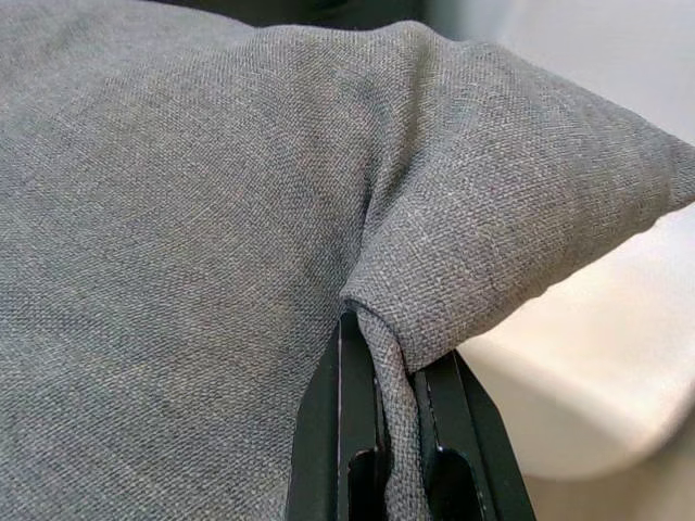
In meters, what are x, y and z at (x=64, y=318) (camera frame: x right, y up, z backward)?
(-0.065, -0.014, -0.100)

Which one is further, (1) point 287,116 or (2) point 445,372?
(1) point 287,116

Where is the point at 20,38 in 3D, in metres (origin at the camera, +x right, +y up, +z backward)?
(-0.125, 0.082, -0.167)

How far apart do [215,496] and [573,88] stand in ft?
0.442

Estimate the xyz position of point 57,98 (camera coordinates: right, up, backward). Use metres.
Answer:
(-0.091, 0.049, -0.137)

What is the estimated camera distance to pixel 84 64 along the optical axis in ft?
0.492

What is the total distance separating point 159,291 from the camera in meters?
0.102

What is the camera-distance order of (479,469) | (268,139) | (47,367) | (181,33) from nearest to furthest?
(479,469) → (47,367) → (268,139) → (181,33)

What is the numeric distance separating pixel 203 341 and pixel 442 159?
6.7cm

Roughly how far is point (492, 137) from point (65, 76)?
140 mm

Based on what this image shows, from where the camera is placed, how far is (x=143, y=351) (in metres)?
0.094

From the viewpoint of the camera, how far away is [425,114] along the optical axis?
0.122 meters

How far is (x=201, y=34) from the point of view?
0.158 m

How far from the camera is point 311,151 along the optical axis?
0.123m

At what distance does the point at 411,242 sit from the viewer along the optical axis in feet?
0.271

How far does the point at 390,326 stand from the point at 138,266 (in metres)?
0.065

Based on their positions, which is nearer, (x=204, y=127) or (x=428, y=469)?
(x=428, y=469)

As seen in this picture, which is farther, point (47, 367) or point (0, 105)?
point (0, 105)

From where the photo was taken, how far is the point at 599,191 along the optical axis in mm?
100

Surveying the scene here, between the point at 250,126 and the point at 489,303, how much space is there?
0.083 metres

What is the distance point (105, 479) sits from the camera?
0.271 feet

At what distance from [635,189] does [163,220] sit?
4.66 inches

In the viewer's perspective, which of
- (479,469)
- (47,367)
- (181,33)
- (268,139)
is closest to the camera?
(479,469)
